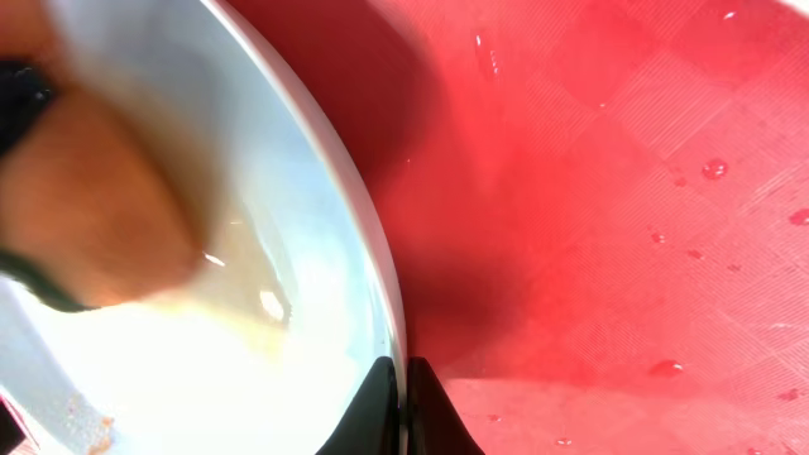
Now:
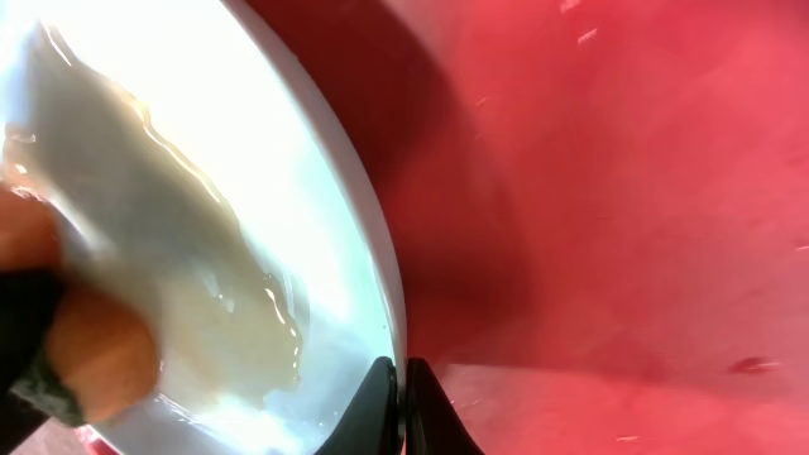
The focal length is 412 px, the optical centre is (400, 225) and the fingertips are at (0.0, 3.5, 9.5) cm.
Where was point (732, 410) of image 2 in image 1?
[654, 411]
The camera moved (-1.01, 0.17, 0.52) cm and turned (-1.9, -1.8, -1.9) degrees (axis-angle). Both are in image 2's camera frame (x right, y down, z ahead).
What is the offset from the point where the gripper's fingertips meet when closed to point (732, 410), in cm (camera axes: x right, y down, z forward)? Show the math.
In image 1: (654, 411)
Lens distortion: small
Without the rotation = (654, 411) rotated by (1.9, 1.8, 1.9) degrees = (662, 407)
Parallax in x = 662 - 732 = -70 px
Pixels from centre = 662 - 400 = 262 px
Depth = (focal length * move right - pixels from centre * move ahead) / parallax = (412 * (-1.01) - 262 * 0.52) / (-70) = (-416.12 - 136.24) / (-70) = -552.36 / (-70) = 7.9 cm
Right of the camera = (x - centre x) * depth / focal length = (732 - 400) * 7.9 / 412 = 6.4 cm
Down from the camera = (y - centre y) * depth / focal length = (410 - 225) * 7.9 / 412 = 3.5 cm
From the fingertips = (right, down, depth) - fingertips = (6.4, 3.5, 7.9) - (0.0, 3.5, 9.5) = (6.4, 0.0, -1.6) cm
Would the fingertips close on that exact spot? no
